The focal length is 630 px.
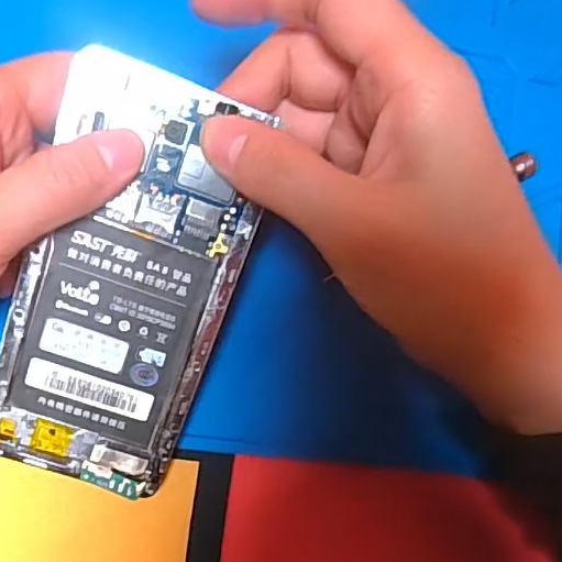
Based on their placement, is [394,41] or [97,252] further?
[97,252]

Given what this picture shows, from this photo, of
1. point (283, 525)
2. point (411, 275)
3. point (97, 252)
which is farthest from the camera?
point (283, 525)

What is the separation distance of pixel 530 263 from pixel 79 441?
0.156 metres

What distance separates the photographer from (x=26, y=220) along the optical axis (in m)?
0.177

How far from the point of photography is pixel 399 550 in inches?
10.63

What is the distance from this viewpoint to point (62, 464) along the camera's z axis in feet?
0.717

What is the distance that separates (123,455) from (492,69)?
238mm

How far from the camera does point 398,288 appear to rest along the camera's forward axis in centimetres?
18.7

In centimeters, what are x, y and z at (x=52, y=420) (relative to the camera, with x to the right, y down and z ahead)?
(-8.4, 5.1, 21.4)

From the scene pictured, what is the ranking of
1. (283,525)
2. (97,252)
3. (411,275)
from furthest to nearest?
(283,525), (97,252), (411,275)

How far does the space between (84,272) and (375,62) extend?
10.9 cm

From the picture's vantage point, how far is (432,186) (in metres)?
0.181

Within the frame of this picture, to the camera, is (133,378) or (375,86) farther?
(133,378)

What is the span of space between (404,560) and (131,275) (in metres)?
0.173

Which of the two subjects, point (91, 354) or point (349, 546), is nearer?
point (91, 354)

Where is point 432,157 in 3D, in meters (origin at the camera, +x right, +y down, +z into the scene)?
(0.038, -0.031, 0.183)

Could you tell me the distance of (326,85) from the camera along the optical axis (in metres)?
0.218

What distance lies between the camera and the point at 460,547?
0.273 meters

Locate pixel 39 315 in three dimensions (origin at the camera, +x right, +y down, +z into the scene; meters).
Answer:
(-0.084, 0.012, 0.208)

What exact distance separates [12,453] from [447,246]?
0.534 feet

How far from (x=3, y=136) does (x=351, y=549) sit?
211 mm

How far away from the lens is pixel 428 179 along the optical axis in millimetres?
182

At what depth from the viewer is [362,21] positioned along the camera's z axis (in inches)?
7.60
